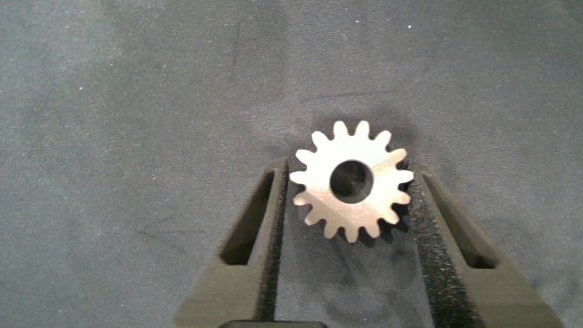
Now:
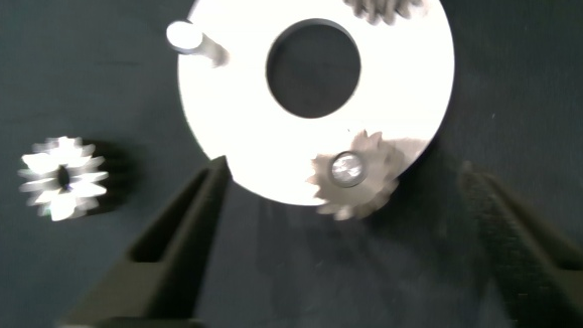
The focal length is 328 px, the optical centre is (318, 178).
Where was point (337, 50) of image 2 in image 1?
out of view
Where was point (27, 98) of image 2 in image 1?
out of view
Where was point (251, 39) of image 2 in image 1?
out of view
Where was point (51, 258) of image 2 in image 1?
out of view
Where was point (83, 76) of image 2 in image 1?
out of view
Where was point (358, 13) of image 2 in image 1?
out of view
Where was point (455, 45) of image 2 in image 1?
out of view
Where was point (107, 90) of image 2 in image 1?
out of view
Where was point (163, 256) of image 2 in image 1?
on the gripper
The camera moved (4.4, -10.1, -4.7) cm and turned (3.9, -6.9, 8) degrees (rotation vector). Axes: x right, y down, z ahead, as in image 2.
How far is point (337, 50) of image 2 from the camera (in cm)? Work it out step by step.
In image 1: out of view, so can't triangulate
Estimated depth: about 16.9 cm
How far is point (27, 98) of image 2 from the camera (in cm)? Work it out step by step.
In image 1: out of view, so can't triangulate
Estimated depth: about 19.1 cm
